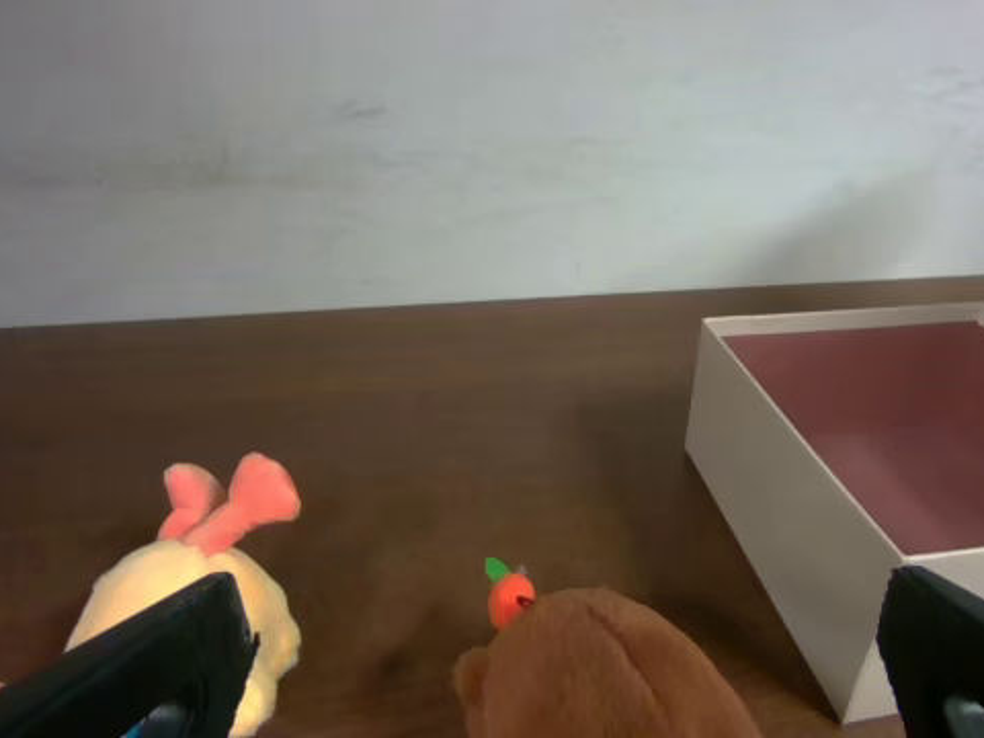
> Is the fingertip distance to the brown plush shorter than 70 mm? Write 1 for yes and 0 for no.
0
